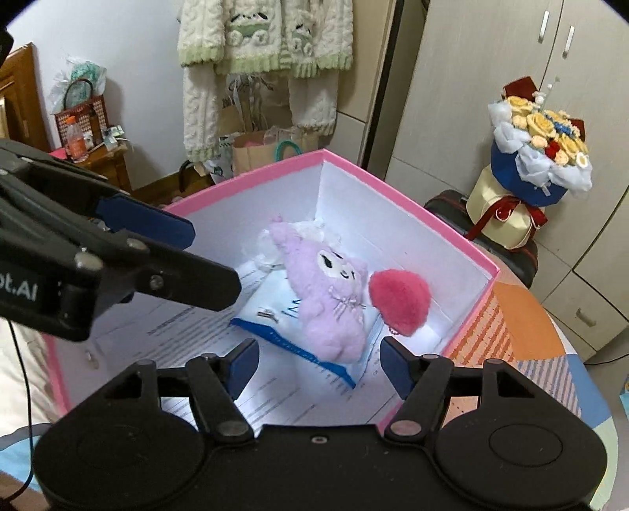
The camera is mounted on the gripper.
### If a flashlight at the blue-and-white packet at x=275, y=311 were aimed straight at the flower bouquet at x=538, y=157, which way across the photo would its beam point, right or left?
right

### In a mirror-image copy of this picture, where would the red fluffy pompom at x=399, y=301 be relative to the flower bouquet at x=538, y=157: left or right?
right

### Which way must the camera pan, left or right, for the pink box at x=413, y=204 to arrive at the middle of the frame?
right

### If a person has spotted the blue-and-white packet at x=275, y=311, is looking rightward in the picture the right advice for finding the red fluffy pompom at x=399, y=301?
yes

